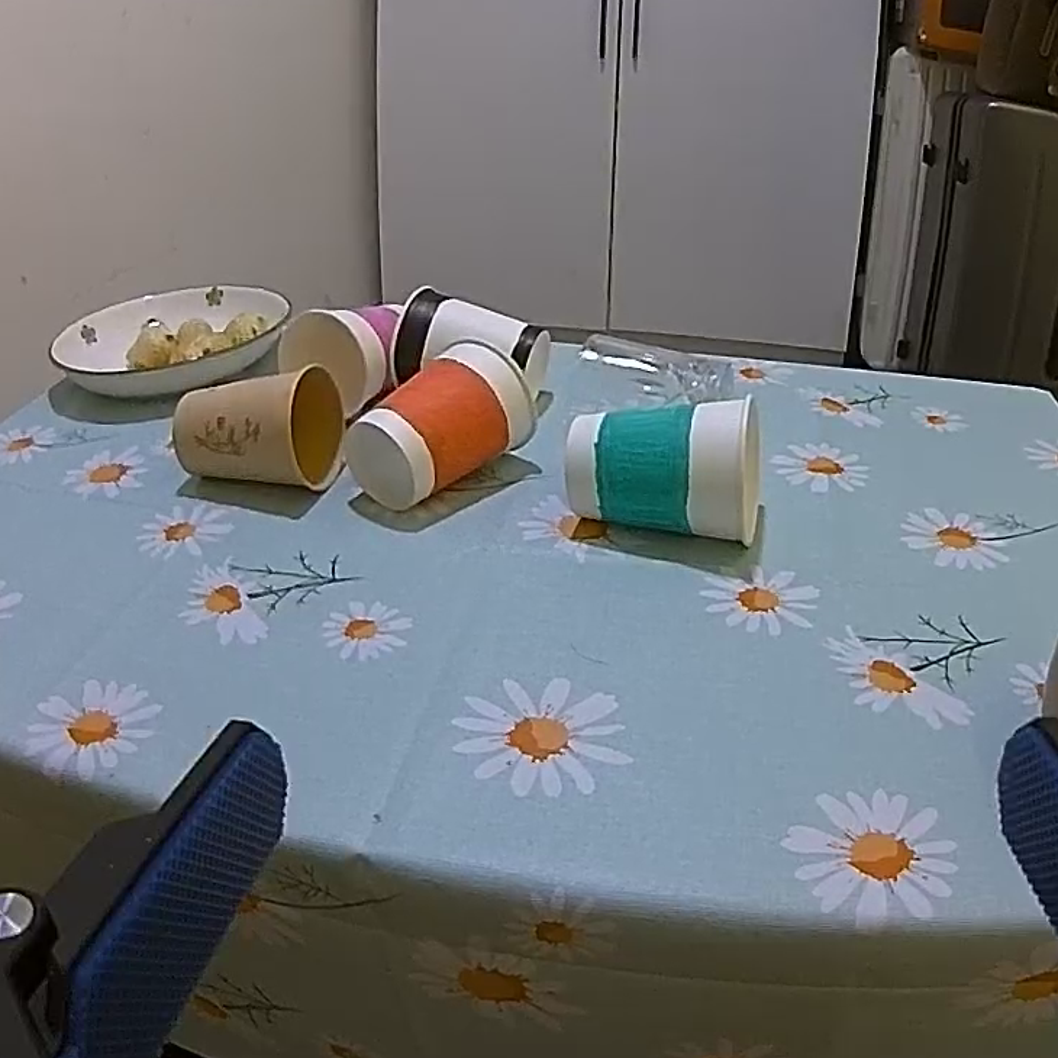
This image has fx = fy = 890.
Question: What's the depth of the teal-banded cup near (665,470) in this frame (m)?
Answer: about 0.424 metres

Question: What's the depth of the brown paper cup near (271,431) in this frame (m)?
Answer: about 0.444 metres

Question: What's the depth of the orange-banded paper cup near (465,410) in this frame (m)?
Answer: about 0.470 metres

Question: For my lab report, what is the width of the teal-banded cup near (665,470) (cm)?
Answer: about 6.0 centimetres

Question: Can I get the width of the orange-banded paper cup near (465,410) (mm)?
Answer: about 60 millimetres

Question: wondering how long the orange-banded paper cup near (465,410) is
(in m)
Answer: about 0.108 metres

